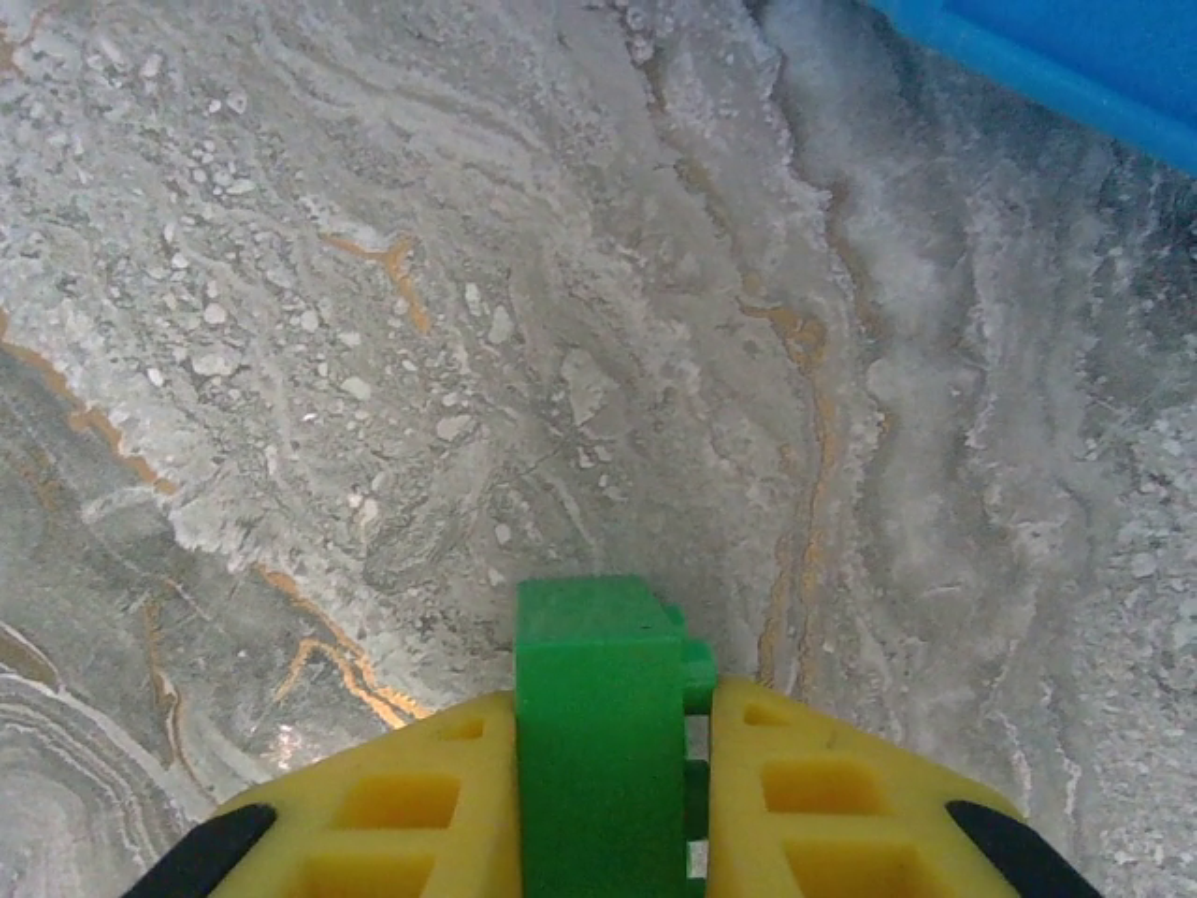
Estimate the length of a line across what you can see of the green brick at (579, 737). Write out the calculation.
Real span ≈ 1.9 cm
Endpoints: (517, 737), (687, 737)
Apparent span = 687 - 517 = 170 px
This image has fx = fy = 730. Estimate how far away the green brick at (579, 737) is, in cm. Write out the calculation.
Depth = focal length * real span / apparent span = 730 * 1.9 / 170 = 8.2 cm
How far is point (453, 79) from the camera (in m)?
0.110
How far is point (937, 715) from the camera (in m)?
0.116
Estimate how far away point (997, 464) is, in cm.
11.3
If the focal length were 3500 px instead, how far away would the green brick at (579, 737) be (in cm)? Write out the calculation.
Depth = focal length * real span / apparent span = 3500 * 1.9 / 170 = 39.1 cm
